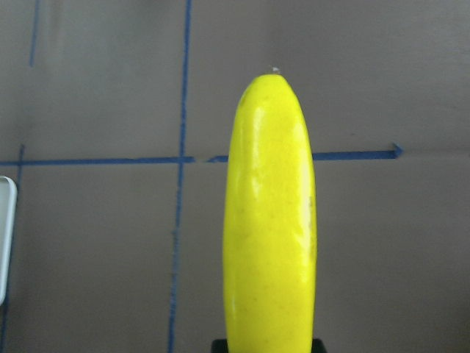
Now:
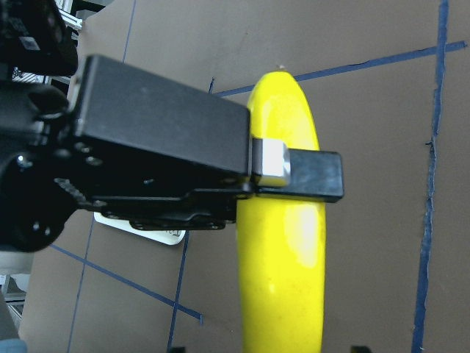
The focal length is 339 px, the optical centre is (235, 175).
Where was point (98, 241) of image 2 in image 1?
out of view
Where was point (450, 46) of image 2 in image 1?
[185, 159]
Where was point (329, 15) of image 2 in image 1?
[113, 110]
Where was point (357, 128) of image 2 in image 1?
[131, 213]
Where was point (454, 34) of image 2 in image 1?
[188, 151]
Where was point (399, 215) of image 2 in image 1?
[155, 285]
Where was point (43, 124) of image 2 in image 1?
out of view
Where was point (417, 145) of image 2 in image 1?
[166, 233]
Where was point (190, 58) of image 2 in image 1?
[2, 119]
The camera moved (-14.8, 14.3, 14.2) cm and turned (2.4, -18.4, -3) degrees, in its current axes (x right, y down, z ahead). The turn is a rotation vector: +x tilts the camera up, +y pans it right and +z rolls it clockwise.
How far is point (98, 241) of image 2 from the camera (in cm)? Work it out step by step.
In image 1: out of view, so can't triangulate
Estimated depth ≈ 86.2 cm
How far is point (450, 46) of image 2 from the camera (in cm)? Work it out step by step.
In image 1: (185, 159)
Lens distortion: small
With the camera's turn undone = (185, 159) rotated by (-2.4, 18.4, 3) degrees = (295, 174)
Shift in x = 295 - 450 = -155 px
Pixels from centre = 295 - 235 = 60 px
Depth = (focal length × move right - pixels from centre × move ahead) / shift = (339 × (-14.8) - 60 × 14.2) / (-155) = (-5017.2 - 852) / (-155) = -5869.2 / (-155) = 37.9 cm
